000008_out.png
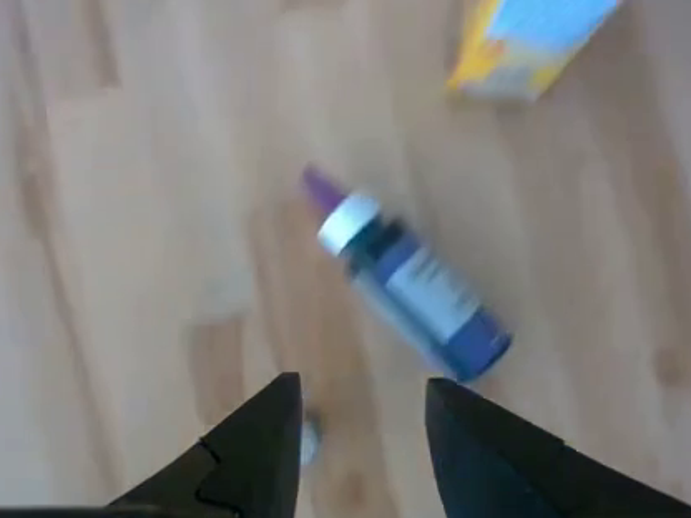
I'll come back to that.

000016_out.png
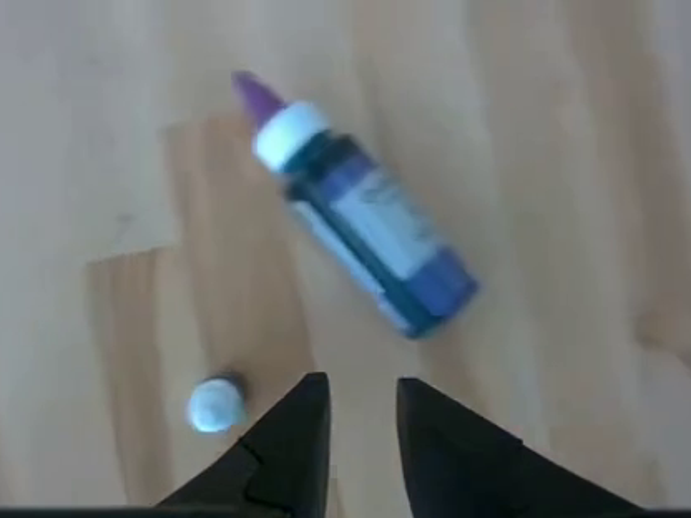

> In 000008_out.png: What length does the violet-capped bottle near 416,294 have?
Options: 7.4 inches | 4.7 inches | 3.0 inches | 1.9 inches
4.7 inches
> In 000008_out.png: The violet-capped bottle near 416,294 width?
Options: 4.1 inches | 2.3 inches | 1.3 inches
1.3 inches
